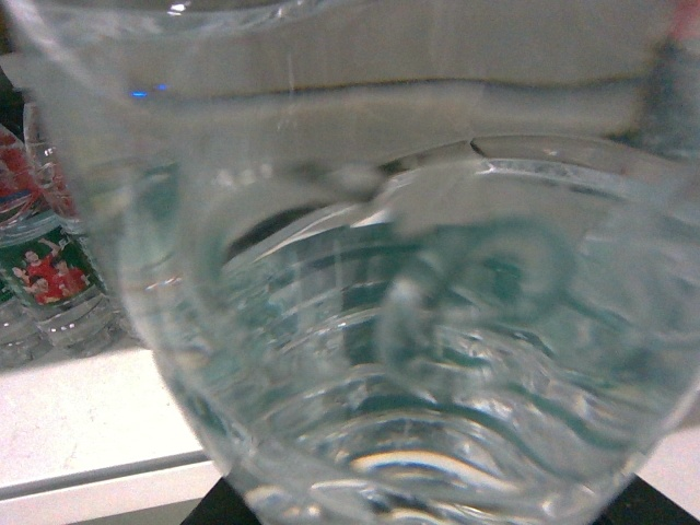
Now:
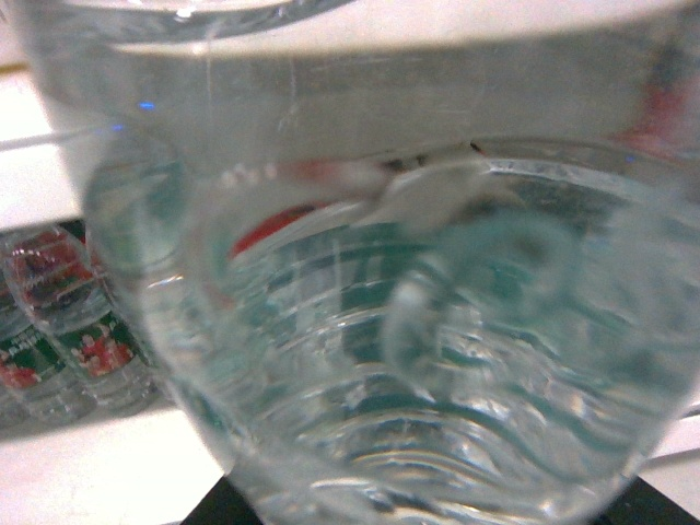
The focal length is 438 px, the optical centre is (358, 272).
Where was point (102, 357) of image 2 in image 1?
[51, 280]
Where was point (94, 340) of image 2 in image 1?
[40, 259]
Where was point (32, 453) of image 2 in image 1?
out of view
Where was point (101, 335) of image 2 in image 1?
[48, 253]
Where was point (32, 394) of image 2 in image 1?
out of view
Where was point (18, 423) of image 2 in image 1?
out of view
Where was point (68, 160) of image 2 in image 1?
out of view
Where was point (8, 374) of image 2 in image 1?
out of view
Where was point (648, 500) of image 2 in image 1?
on the gripper
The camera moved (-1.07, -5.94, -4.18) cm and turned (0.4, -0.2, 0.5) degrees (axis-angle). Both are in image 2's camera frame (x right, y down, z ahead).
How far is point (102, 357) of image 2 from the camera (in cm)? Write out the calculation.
Match in image 1: (51, 280)
Lens distortion: small
Corrected for the turn = (51, 280) rotated by (-0.4, 0.2, -0.5) degrees = (53, 286)
Shift in y = 286 - 357 = -71 px
Pixels from centre = 286 - 272 = 14 px
Depth = (focal length · move down - pixels from centre · move ahead) / shift = (438 · (-5.94) - 14 · (-4.18)) / (-71) = (-2601.72 - (-58.52)) / (-71) = -2543.2 / (-71) = 35.8 cm
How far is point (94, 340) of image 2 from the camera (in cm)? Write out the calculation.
Match in image 1: (40, 259)
Lens distortion: small
Corrected for the turn = (40, 259) rotated by (-0.4, 0.2, -0.5) degrees = (42, 265)
Shift in y = 265 - 340 = -75 px
Pixels from centre = 265 - 272 = -7 px
Depth = (focal length · move down - pixels from centre · move ahead) / shift = (438 · (-5.94) - (-7) · (-4.18)) / (-75) = (-2601.72 - 29.26) / (-75) = -2630.98 / (-75) = 35.1 cm
